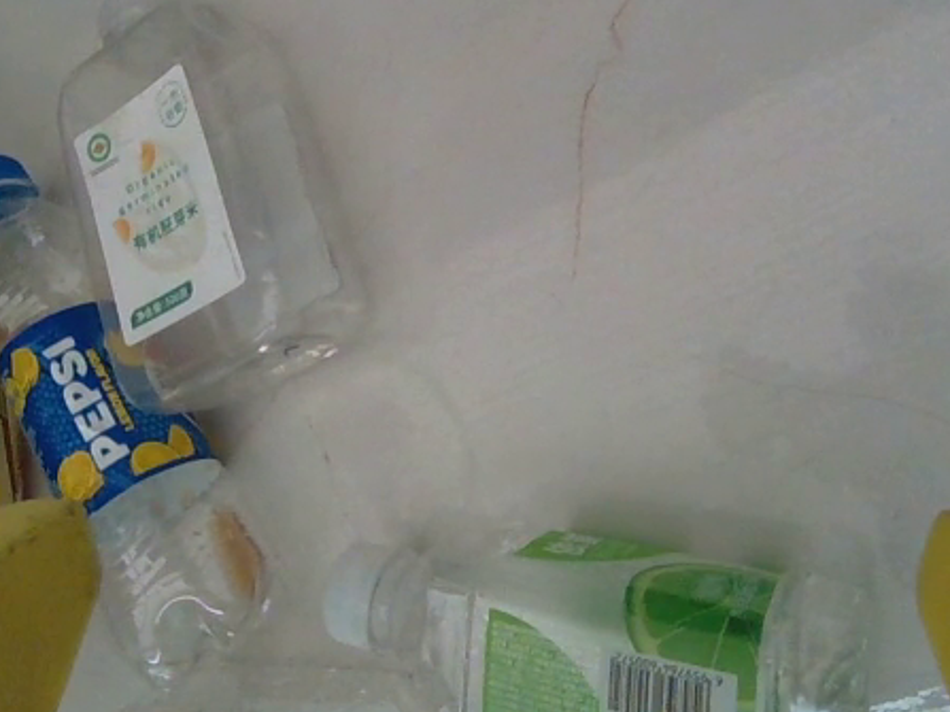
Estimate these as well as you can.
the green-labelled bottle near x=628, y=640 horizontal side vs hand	right
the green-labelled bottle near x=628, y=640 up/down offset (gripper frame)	down by 11.3cm
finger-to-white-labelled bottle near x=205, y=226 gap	22.3cm
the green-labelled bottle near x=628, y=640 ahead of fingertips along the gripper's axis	7.6cm
